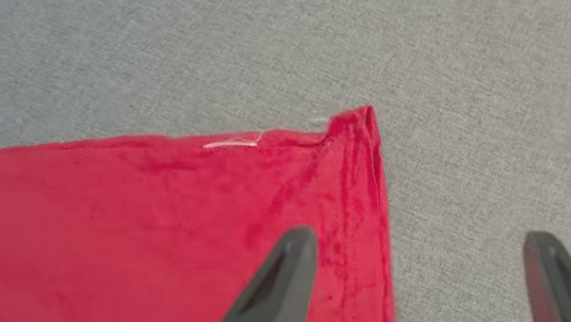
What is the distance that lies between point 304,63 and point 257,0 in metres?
0.055

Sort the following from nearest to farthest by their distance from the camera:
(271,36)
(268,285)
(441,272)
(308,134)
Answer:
(268,285)
(441,272)
(308,134)
(271,36)

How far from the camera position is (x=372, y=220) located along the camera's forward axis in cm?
24.9

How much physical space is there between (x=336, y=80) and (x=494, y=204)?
0.109 m

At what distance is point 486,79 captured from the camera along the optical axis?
0.276 meters

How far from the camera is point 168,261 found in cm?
25.8

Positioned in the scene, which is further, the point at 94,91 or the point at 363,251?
the point at 94,91

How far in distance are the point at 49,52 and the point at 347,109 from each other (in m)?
0.174

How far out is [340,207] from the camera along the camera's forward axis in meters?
0.253

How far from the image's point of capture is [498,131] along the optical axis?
0.854 ft

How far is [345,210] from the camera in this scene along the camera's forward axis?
252 millimetres

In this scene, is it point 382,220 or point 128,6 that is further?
point 128,6

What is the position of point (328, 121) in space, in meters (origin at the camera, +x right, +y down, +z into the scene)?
(0.023, -0.021, 0.278)

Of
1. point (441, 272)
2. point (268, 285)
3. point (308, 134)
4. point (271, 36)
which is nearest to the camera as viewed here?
point (268, 285)

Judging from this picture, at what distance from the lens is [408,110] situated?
0.275 m

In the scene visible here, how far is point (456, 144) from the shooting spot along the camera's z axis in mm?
261

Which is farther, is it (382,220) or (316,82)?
(316,82)

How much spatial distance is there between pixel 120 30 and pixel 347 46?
0.131 m

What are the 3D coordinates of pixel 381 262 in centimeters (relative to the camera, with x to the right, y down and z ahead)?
(4.5, 4.8, 24.0)

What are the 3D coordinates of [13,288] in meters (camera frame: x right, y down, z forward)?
(-0.121, 0.059, 0.262)

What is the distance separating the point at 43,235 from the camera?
0.274 m

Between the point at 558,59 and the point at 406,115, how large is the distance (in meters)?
0.096

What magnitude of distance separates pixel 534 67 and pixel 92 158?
0.240 metres
